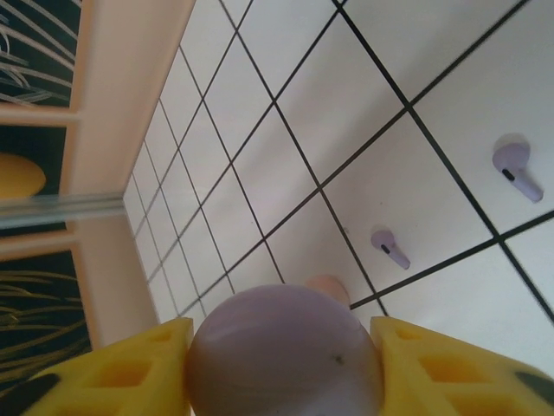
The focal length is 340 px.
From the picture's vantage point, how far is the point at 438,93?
212 millimetres

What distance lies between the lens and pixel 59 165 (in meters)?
0.63

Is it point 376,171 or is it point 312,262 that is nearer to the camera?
point 376,171

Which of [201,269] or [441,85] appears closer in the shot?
[441,85]

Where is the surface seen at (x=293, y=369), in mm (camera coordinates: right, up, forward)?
(4, -38, 81)

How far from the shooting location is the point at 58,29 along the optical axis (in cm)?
41.9

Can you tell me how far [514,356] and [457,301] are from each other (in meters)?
0.04

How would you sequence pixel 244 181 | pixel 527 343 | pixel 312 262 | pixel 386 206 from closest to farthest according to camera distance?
pixel 527 343
pixel 386 206
pixel 312 262
pixel 244 181

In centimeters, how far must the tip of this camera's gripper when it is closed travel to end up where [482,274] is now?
16.5

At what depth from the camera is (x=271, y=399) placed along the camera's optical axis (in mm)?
81

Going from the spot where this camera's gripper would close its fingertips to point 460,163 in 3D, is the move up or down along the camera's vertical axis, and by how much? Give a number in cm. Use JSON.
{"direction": "up", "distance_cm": 6.4}

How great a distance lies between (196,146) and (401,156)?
11.83 inches

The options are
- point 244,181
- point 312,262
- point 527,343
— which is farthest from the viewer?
point 244,181

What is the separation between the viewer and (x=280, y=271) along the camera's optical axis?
1.155ft

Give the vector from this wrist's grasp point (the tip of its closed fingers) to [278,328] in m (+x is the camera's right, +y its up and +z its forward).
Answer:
(-0.002, 0.006, -0.010)

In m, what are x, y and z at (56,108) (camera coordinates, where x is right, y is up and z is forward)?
(-0.339, 0.158, 0.521)

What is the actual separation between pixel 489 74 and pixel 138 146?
23.07 inches

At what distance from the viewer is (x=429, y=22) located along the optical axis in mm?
211

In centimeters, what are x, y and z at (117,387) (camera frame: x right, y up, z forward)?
(-2.9, -3.2, 6.2)

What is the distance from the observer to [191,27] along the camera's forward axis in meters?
0.43

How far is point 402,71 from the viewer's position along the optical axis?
228 mm

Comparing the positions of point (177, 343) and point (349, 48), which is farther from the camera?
point (349, 48)

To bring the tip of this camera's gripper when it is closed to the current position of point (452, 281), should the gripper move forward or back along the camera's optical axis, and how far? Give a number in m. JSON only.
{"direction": "forward", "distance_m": 0.126}

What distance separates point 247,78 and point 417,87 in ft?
0.63

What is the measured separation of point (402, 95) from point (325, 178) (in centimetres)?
9.0

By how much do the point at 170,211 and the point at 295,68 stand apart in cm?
33.4

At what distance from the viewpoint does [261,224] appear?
368 millimetres
